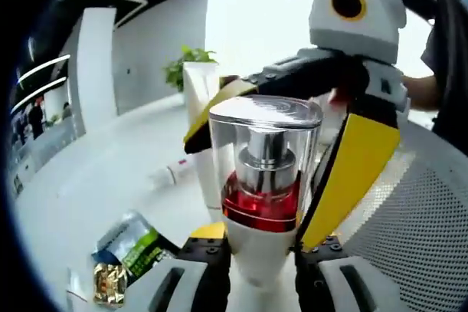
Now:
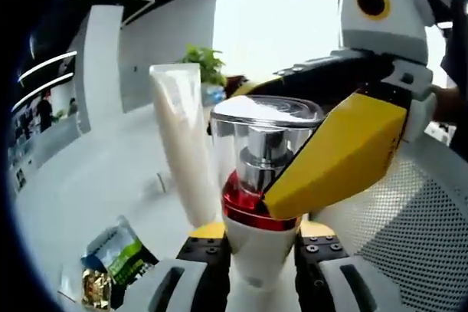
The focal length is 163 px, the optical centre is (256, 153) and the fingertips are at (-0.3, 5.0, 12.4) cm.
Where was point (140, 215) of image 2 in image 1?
[151, 206]
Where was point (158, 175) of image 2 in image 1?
[168, 168]
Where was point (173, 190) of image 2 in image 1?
[184, 182]
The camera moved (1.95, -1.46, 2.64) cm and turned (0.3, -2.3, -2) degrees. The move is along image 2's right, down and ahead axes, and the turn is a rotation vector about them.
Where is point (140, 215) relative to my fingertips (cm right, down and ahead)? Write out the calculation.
Match in image 1: (151, 206)
Lens distortion: too large to triangulate
Depth by eye ≈ 19.0 cm
Right of the camera ≈ -18.0 cm
Down from the camera ≈ 9.5 cm
From the fingertips = (right, down, depth) − fingertips = (-18.0, 9.5, 19.0) − (-0.3, 5.0, 12.4) = (-17.7, 4.5, 6.6) cm
Between the fingers? no
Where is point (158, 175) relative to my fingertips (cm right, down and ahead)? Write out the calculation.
Match in image 1: (168, 168)
Lens distortion: too large to triangulate
Depth by eye ≈ 23.4 cm
Right of the camera ≈ -16.5 cm
Down from the camera ≈ 3.8 cm
From the fingertips = (right, down, depth) − fingertips = (-16.5, 3.8, 23.4) − (-0.3, 5.0, 12.4) = (-16.2, -1.2, 11.0) cm
Between the fingers? no
